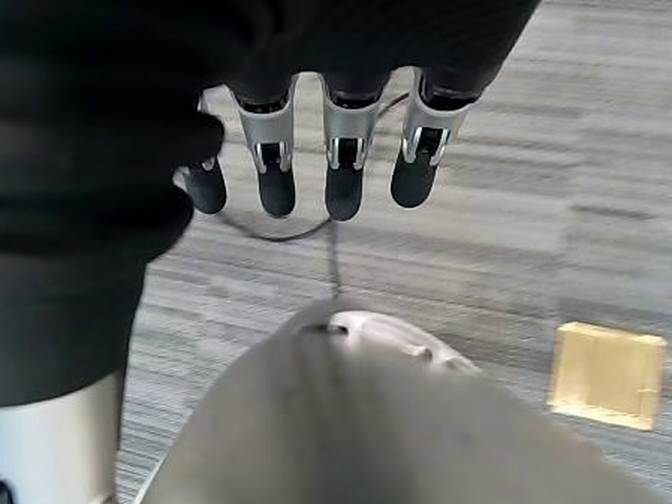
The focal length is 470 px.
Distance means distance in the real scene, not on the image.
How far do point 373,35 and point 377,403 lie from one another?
0.308ft

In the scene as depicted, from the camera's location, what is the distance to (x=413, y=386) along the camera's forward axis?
5.67 inches

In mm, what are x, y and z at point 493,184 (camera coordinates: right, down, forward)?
(188, -78, 603)

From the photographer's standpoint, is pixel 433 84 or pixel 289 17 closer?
pixel 289 17

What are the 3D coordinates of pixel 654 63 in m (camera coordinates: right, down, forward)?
(0.371, -0.216, 0.615)

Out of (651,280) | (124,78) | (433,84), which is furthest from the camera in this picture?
(651,280)

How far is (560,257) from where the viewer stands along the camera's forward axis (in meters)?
0.581

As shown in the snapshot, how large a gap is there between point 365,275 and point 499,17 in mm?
518

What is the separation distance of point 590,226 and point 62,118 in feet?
2.061

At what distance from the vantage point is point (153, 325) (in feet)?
2.038

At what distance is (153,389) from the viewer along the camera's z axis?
59.9cm

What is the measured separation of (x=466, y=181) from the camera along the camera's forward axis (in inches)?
23.95

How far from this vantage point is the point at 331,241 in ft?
2.022

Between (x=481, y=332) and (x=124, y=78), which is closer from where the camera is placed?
(x=124, y=78)

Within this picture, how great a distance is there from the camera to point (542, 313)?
56.9 cm

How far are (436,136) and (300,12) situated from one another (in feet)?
0.321

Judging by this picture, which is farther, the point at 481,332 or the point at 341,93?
the point at 481,332

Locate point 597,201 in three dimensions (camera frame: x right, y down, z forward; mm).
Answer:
(304, -56, 590)

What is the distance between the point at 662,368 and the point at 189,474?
1.976 feet

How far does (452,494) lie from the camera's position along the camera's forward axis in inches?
4.03

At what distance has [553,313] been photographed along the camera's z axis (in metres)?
0.568

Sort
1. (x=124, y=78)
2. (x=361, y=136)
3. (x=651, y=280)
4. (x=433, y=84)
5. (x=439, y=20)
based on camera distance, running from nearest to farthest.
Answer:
(x=124, y=78), (x=439, y=20), (x=433, y=84), (x=361, y=136), (x=651, y=280)
